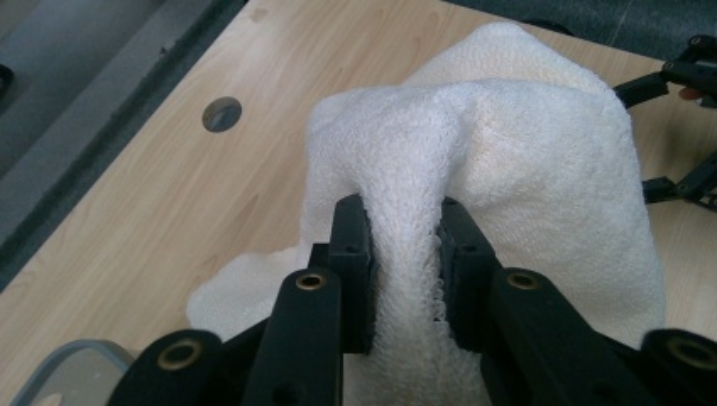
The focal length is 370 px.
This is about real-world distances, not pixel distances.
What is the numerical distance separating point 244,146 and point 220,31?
1173mm

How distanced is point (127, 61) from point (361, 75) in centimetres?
132.5

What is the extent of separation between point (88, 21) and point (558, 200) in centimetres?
193.7

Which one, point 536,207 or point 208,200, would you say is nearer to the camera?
point 536,207

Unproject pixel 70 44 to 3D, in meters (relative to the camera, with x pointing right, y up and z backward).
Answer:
(-1.134, 0.623, -1.436)

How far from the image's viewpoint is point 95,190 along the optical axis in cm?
41.0

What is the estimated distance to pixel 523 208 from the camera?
0.100m

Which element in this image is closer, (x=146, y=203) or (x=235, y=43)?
(x=146, y=203)

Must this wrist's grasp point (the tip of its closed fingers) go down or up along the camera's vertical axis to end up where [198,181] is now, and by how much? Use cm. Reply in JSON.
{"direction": "up", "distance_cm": 2.9}

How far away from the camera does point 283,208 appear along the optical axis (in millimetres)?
363

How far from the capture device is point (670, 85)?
346 mm

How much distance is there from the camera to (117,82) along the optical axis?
1316mm

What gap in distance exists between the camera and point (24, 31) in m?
1.511

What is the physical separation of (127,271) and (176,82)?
3.681 feet

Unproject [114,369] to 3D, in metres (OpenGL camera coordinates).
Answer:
(-0.175, -0.121, -0.261)

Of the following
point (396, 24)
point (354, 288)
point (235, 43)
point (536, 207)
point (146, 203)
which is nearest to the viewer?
point (354, 288)

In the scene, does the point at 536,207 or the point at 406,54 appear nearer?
the point at 536,207

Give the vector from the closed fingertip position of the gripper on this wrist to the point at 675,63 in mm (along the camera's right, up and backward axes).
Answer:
(240, 116, -173)

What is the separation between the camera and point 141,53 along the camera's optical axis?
135.6 centimetres

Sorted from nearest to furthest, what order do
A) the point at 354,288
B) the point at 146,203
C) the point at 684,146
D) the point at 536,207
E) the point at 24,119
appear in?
the point at 354,288
the point at 536,207
the point at 684,146
the point at 146,203
the point at 24,119

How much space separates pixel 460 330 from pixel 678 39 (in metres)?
1.445

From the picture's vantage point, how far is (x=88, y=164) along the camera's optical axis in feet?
3.942

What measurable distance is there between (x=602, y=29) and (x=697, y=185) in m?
1.145

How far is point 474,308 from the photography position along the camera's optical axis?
0.074 meters

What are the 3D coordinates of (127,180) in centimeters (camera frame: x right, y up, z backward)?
(-25.7, 2.5, -40.8)

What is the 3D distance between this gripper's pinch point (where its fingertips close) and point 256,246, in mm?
266

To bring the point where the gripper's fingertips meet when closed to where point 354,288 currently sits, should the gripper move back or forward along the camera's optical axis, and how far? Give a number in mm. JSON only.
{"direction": "back", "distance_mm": 39}
